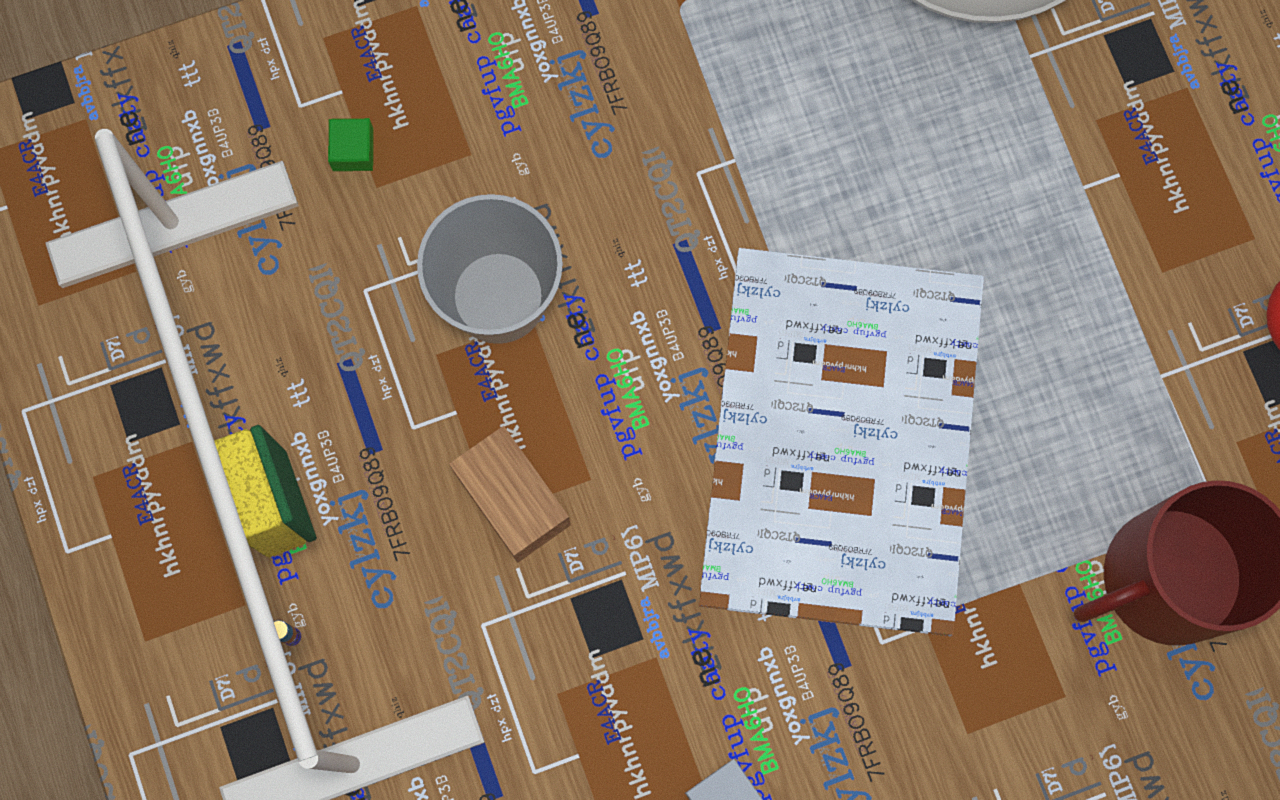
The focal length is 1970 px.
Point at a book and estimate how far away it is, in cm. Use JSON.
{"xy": [843, 442], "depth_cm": 123.8}
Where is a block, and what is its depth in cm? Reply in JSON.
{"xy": [510, 494], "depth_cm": 120.4}
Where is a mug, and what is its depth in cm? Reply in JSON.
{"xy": [1194, 565], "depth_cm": 123.1}
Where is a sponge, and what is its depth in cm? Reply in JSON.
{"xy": [265, 491], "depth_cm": 107.8}
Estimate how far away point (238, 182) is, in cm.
127.1
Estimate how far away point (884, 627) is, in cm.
122.6
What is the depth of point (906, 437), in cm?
123.9
